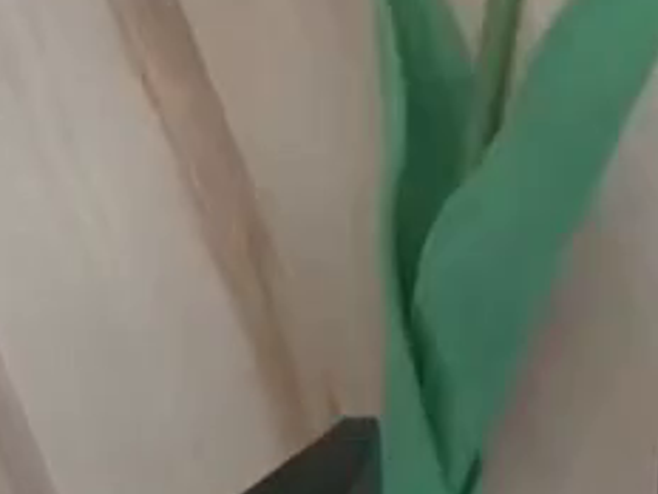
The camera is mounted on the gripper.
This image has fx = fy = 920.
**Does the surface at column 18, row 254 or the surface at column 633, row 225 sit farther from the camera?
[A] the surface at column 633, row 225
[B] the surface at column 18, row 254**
[B] the surface at column 18, row 254

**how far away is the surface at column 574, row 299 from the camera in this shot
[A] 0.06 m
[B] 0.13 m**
[B] 0.13 m

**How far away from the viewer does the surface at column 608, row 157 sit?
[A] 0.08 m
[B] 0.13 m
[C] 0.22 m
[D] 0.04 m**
[B] 0.13 m

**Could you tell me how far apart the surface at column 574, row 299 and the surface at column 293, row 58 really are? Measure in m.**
0.06 m

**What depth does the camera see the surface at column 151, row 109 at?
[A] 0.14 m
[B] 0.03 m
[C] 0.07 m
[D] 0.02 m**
[A] 0.14 m

